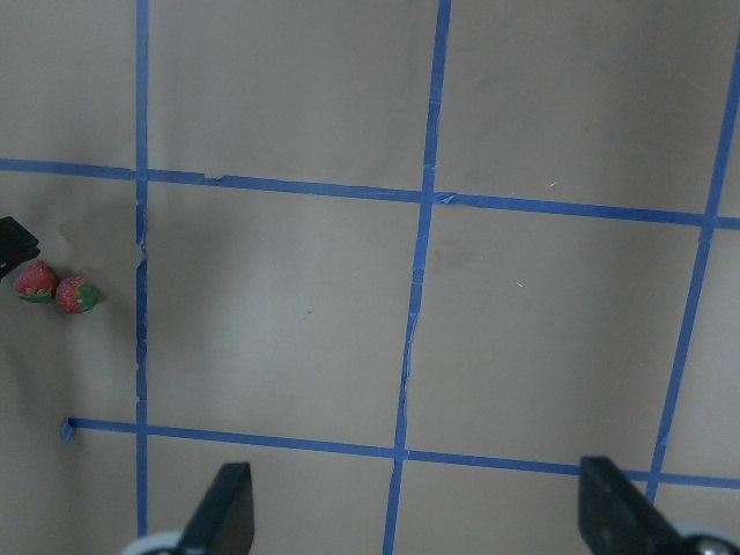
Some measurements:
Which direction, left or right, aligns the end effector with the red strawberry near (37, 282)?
Left for the red strawberry near (37, 282).
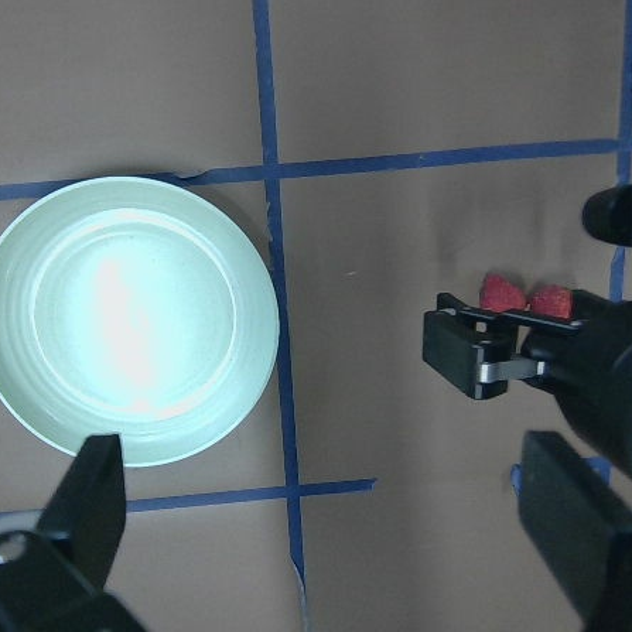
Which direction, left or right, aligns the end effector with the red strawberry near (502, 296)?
Right for the red strawberry near (502, 296).
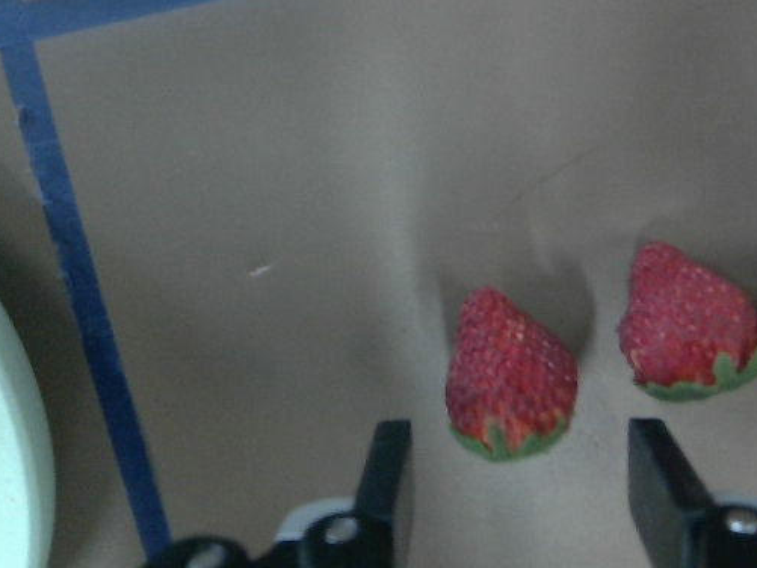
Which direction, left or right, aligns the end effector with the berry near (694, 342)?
Right for the berry near (694, 342).
